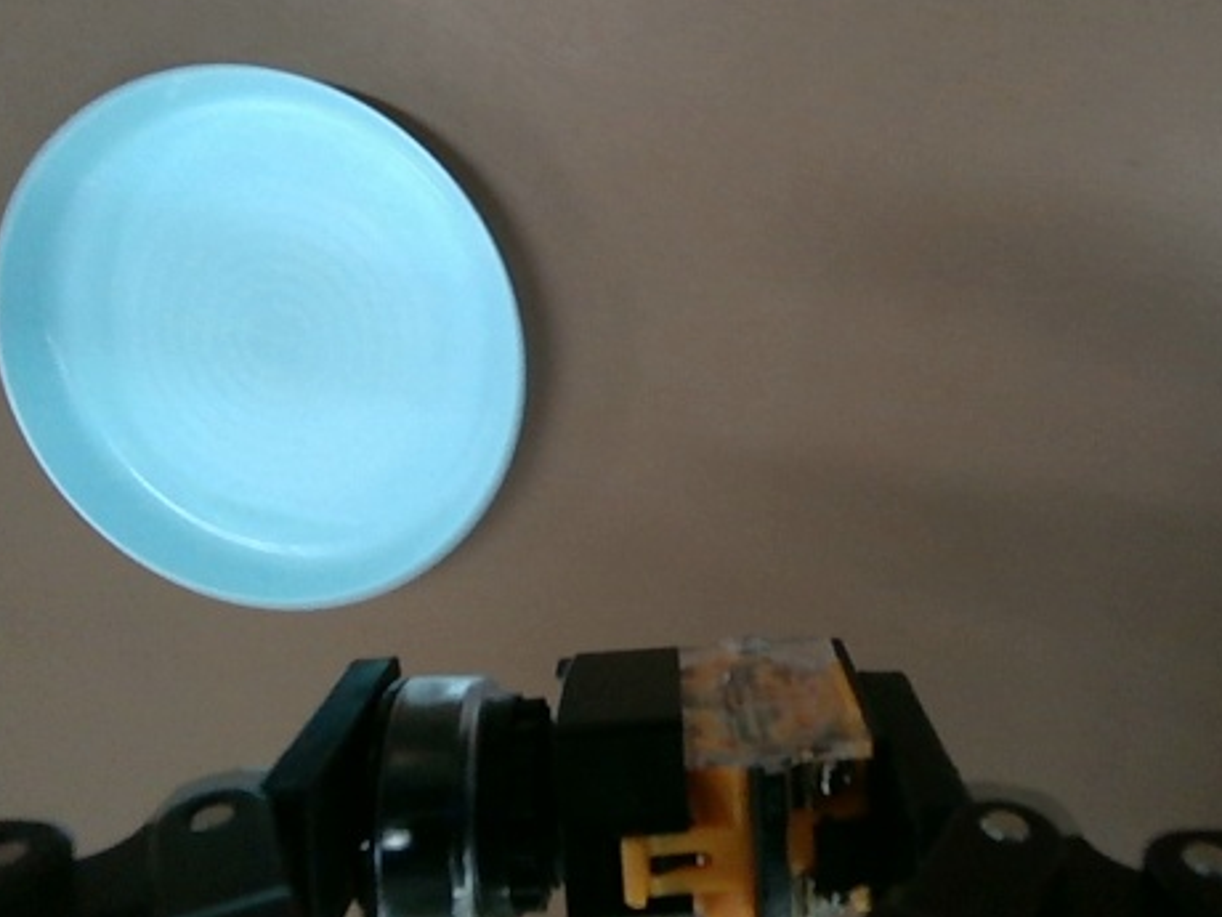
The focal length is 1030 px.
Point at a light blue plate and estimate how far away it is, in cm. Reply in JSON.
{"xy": [256, 320], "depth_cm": 35.2}
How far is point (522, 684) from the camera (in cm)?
38.2
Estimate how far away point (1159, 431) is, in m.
0.339
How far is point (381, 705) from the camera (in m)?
0.142
